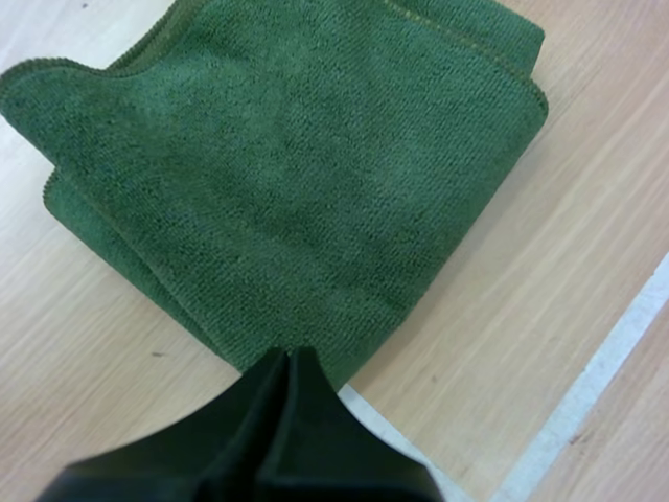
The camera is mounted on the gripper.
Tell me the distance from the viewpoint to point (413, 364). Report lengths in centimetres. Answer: 18.8 centimetres
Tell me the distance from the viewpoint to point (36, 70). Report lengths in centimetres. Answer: 15.3 centimetres
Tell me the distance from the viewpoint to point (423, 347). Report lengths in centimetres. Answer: 18.9 centimetres
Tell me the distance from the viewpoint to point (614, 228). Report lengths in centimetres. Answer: 19.6 centimetres
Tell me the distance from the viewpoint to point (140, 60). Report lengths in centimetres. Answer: 20.3 centimetres
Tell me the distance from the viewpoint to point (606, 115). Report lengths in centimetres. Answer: 20.8 centimetres
